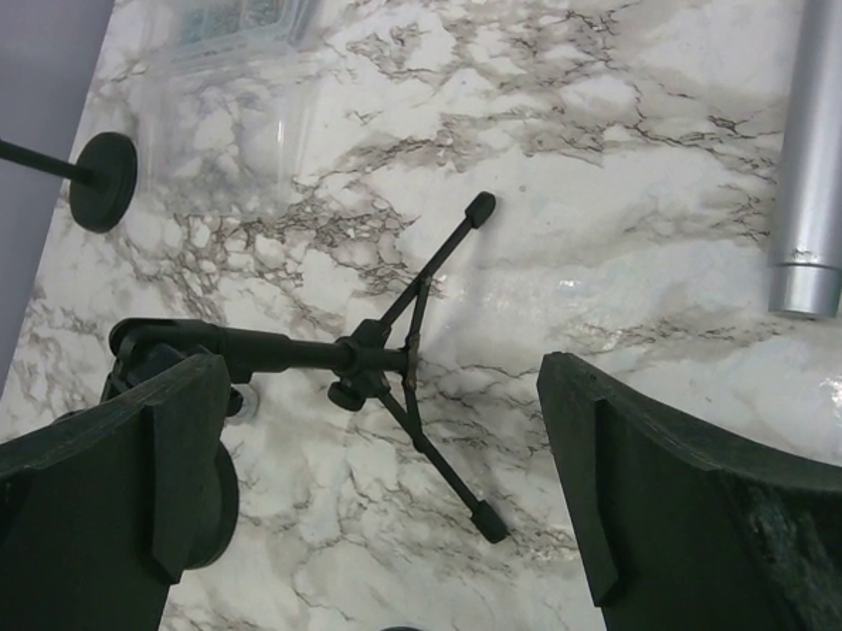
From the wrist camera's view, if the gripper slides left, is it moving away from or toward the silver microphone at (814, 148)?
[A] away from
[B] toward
[A] away from
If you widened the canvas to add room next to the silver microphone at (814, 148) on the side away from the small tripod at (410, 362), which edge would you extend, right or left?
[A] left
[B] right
[B] right
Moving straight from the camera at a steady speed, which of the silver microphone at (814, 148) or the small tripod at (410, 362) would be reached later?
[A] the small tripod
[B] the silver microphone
[A] the small tripod
